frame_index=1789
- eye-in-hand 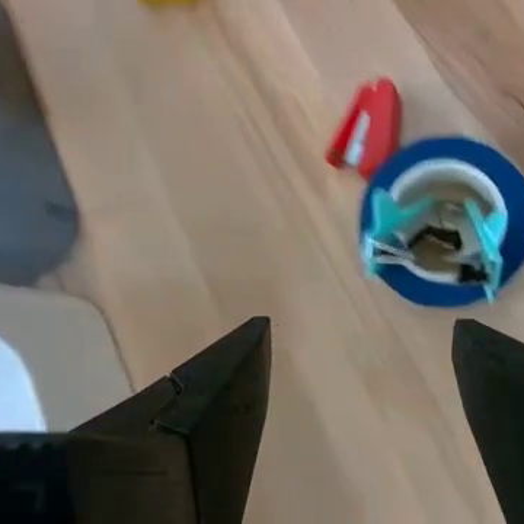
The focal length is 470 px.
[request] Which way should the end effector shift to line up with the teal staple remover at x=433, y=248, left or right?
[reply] right
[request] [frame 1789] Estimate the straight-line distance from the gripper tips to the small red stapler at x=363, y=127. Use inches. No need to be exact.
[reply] 5 inches
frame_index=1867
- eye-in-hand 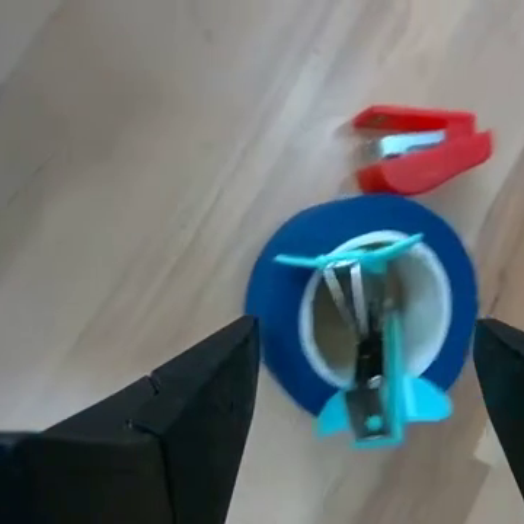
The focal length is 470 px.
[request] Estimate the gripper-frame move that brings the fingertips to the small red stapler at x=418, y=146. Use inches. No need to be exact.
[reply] right by 1 inch, then up by 2 inches, then forward by 2 inches
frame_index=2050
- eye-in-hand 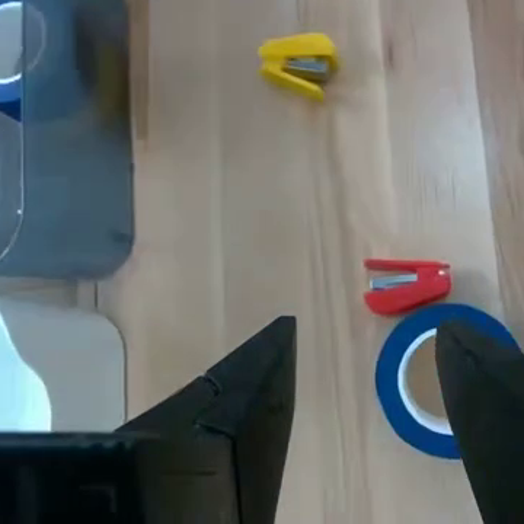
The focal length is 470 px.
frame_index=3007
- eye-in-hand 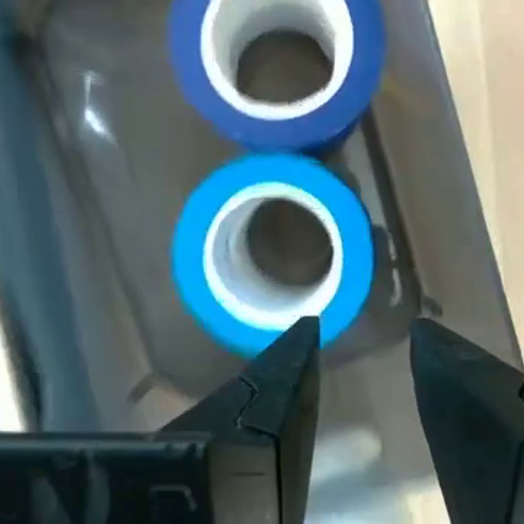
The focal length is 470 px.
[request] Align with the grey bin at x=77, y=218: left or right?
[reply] left
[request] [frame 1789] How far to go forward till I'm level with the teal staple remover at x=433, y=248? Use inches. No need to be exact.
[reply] 3 inches
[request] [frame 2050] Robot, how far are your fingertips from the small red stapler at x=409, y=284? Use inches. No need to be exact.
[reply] 4 inches
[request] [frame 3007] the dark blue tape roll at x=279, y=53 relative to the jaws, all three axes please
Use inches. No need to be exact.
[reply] left by 1 inch, then up by 3 inches, then forward by 4 inches
